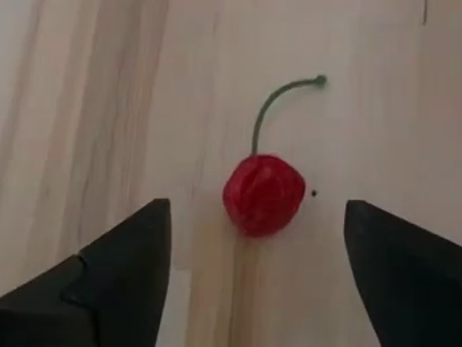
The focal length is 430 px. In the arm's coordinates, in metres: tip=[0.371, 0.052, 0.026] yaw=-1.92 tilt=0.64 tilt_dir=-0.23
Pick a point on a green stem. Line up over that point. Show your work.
Green stem: at (315, 82)
Spot straight below the gripper: (260, 232)
Error right in the picture ≈ 0.021 m
Error up in the picture ≈ 0.052 m
Picture right, in the arm's axes = (cos(yaw), sin(yaw)) = (cos(-1.92), sin(-1.92)) = (-0.342, -0.940)
Picture up, in the arm's axes = (-sin(yaw), cos(yaw)) = (0.940, -0.342)
Move = error right * picture right + error up * picture up = 0.021 * (-0.342, -0.940) + 0.052 * (0.940, -0.342) = (0.042, -0.038) m
New position = tip + move = (0.371, 0.052) + (0.042, -0.038) = (0.413, 0.014) m
Length of the move = sqrt(0.042^2 + (-0.038)^2) = 0.057 m
Already lined up (within 0.02 m)? 0.057 >= 0.02, so no
